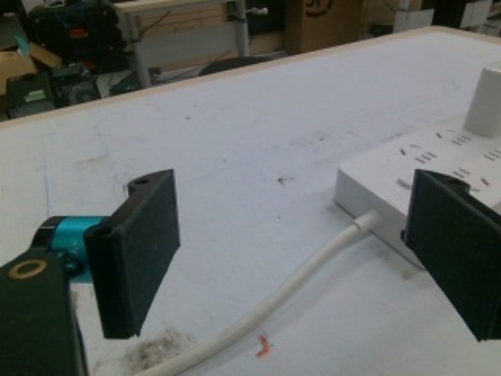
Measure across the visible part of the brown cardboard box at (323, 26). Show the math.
Real size ≈ 57.9 cm
Edges: (287, 26), (359, 26)
Size in the image = 359 − 287 = 72 px
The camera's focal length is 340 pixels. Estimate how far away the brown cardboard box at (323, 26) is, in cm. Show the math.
Distance = focal length × real size ÷ size in the image = 340 × 57.9 ÷ 72 = 273.4 cm
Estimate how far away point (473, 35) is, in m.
0.59
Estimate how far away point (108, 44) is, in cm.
245.2
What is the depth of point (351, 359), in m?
0.16
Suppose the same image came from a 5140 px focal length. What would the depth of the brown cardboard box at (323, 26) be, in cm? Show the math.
Distance = focal length × real size ÷ size in the image = 5140 × 57.9 ÷ 72 = 4133.4 cm
